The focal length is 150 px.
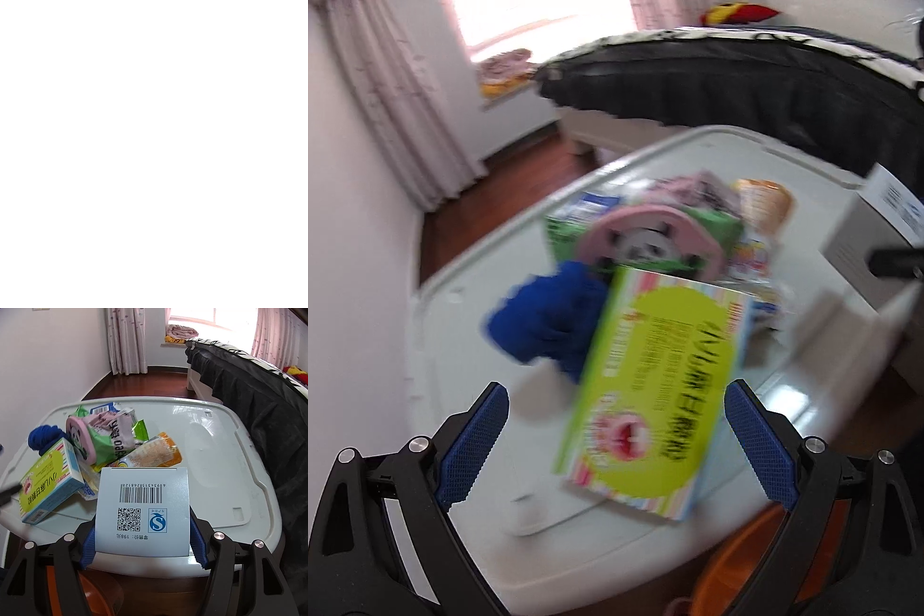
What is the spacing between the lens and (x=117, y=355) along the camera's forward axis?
1464 mm

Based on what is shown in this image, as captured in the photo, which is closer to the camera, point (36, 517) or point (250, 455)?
point (36, 517)

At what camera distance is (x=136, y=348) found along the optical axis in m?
1.395

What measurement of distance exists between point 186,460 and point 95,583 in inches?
11.98

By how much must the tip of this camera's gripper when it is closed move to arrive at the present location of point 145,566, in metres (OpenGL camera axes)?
(-0.003, -0.085, -0.023)

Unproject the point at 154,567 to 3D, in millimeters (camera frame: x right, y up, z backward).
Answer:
(3, -133, -148)

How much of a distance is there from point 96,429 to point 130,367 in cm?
186.7

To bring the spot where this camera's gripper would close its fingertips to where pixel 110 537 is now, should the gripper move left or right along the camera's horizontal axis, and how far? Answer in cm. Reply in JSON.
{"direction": "left", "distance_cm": 2.1}

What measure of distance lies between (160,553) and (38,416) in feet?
2.865

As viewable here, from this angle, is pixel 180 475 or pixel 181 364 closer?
pixel 180 475

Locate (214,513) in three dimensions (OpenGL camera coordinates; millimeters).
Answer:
(94, -77, -201)

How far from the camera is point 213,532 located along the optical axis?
79mm

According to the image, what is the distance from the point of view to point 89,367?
1.056 meters

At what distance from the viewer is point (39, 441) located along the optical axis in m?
0.188

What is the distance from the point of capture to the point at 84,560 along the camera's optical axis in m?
0.059

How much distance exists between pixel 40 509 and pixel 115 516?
0.529 ft

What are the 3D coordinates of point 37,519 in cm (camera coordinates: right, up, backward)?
(-18.7, -9.0, -16.5)

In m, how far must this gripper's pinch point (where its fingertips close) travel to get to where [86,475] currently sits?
0.112

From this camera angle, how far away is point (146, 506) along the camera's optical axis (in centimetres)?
9.1

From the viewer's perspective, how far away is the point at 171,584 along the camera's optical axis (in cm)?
36.9

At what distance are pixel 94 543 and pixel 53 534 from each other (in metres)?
0.154

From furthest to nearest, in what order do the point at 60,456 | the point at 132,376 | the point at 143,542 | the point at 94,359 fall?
the point at 132,376
the point at 94,359
the point at 60,456
the point at 143,542

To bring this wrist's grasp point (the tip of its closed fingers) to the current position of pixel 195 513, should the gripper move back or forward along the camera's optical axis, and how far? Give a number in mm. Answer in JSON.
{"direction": "forward", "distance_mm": 76}

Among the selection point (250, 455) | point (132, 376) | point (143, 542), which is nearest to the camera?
point (143, 542)

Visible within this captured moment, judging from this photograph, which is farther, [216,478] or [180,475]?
[216,478]

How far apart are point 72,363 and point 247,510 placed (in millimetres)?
1273

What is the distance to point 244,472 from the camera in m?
0.254
